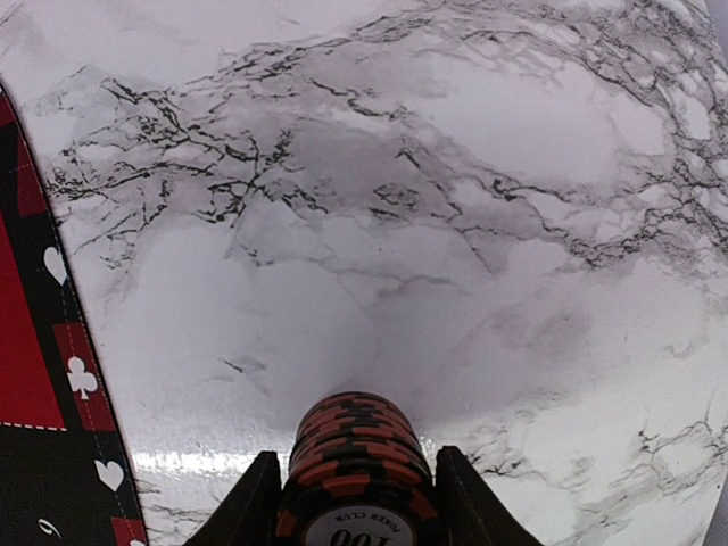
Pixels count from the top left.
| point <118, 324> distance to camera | 12.0 cm |
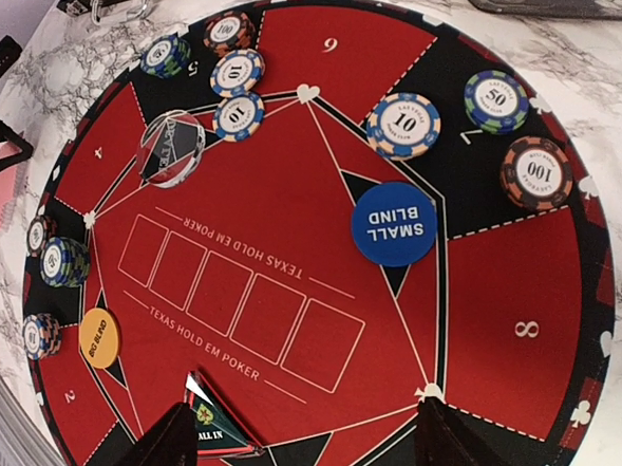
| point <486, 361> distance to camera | 17.4 cm |
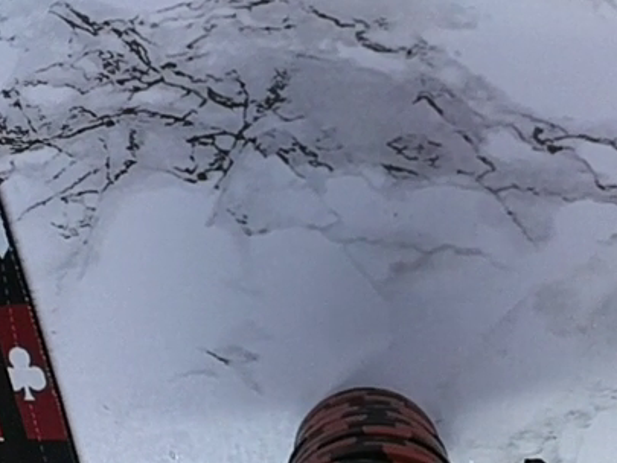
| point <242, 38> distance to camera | 13.5 cm |
